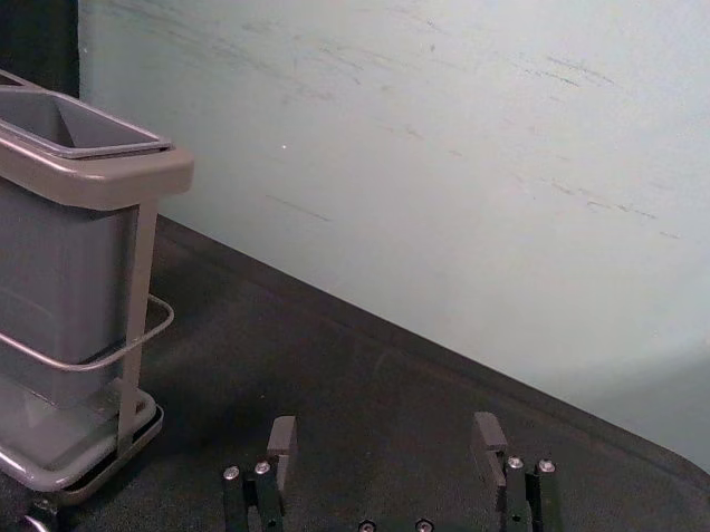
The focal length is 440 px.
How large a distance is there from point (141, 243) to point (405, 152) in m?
0.54

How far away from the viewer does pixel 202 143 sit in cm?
76.6

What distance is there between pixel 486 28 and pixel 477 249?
0.31m

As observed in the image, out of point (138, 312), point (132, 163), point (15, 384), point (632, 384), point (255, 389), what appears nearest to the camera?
point (132, 163)

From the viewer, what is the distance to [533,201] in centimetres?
63.2

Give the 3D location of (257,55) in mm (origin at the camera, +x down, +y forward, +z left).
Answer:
(-329, 683, 152)

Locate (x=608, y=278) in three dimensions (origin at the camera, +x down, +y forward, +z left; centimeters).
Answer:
(1.8, 63.4, -36.8)

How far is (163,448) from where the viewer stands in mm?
238

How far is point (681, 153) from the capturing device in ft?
1.82

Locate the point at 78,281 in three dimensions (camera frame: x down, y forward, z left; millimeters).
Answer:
(6, 163, 103)

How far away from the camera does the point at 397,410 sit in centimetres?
31.9

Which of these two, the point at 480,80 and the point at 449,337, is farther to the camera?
the point at 449,337

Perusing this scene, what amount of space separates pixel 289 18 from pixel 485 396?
591 millimetres

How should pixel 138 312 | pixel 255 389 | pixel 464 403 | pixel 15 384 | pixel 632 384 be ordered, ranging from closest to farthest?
pixel 138 312
pixel 15 384
pixel 255 389
pixel 464 403
pixel 632 384

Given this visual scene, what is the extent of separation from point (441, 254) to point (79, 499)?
58.3cm

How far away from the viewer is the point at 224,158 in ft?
2.50

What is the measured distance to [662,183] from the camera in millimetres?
573

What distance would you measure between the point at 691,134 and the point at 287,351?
564 mm

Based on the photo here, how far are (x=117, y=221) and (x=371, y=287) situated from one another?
24.05 inches

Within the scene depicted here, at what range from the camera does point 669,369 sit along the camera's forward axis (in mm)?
651

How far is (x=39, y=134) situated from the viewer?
18.4cm

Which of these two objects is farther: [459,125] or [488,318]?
[488,318]

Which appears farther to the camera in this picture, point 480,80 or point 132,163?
point 480,80
